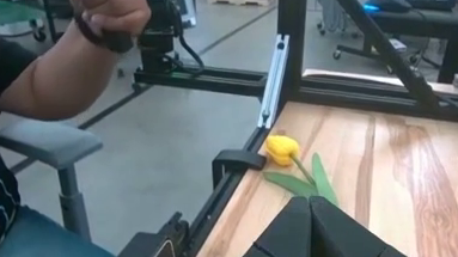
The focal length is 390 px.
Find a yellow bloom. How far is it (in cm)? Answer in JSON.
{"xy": [284, 148], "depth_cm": 45.2}
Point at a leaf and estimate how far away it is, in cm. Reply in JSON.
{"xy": [318, 167], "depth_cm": 43.0}
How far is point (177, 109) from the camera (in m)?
2.579
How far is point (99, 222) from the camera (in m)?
1.569
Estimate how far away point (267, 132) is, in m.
0.540
